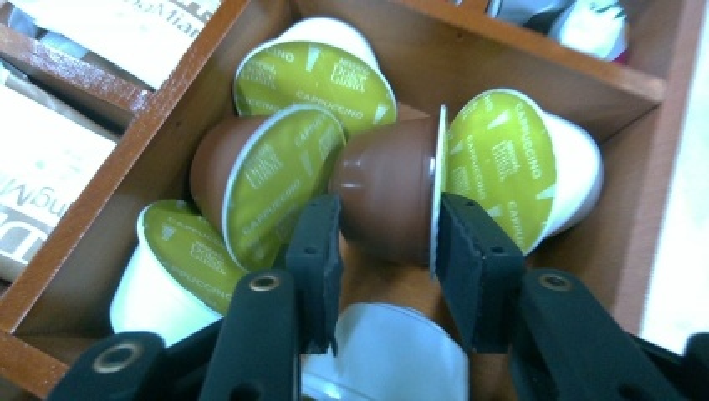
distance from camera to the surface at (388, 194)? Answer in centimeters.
Maybe 8.6 cm.
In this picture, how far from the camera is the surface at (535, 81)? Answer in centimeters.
Estimated at 11.1 cm.
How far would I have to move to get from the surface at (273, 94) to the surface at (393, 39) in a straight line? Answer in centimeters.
I'd say 4.4 cm.
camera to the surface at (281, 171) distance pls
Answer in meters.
0.097 m, roughly.
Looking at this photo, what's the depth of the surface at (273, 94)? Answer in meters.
Looks like 0.114 m.
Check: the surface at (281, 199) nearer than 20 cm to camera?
Yes.
